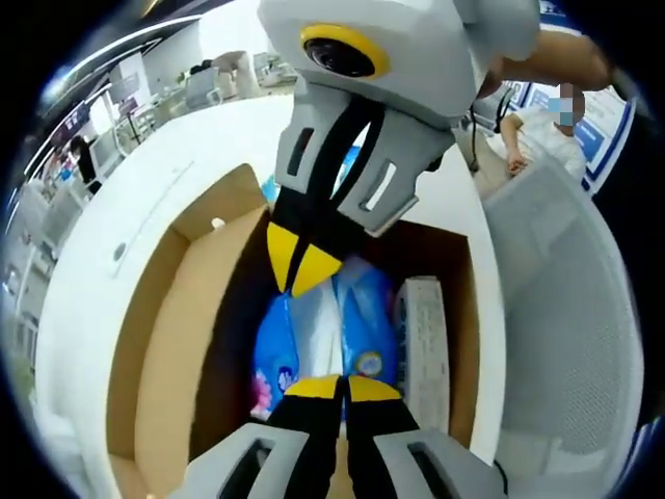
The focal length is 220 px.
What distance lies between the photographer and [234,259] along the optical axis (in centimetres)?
13.1

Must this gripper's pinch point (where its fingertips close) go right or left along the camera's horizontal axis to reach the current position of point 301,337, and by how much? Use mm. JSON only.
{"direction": "left", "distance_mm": 23}

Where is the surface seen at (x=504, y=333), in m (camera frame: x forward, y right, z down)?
(0.197, 0.185, 0.069)

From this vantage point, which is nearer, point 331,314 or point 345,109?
point 345,109

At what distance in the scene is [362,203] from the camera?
0.103 meters

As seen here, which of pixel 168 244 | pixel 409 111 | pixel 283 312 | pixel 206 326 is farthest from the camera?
pixel 168 244

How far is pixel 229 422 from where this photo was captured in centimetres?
11.1

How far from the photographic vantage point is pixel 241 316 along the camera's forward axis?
13.4 centimetres

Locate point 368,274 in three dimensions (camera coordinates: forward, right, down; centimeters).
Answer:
(15.1, 1.7, 0.1)

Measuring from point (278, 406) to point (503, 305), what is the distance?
0.861 ft

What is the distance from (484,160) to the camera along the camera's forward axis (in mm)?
753

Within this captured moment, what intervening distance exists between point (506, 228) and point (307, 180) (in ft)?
0.990

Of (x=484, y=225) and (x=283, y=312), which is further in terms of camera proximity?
(x=484, y=225)

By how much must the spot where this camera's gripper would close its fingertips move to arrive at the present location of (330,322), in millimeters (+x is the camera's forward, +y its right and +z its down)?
(6, -5, -20)

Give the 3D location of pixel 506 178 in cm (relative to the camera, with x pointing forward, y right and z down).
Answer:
(68.7, 69.5, -40.6)

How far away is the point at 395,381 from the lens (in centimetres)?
14.0

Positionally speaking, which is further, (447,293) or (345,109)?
(447,293)

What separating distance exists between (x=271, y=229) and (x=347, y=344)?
0.079 metres

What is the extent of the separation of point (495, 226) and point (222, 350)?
36.8 centimetres

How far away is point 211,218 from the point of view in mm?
186

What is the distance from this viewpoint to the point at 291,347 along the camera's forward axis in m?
0.128

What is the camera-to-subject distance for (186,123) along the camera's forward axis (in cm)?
51.6

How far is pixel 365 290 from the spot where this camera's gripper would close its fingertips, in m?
0.047

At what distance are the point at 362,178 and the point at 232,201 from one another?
12.6cm

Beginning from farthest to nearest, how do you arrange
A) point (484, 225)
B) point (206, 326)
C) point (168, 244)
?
point (484, 225) → point (168, 244) → point (206, 326)

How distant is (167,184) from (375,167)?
46.1cm

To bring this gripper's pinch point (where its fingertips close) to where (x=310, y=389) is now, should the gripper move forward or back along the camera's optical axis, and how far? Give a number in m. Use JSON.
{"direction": "back", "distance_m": 0.040}
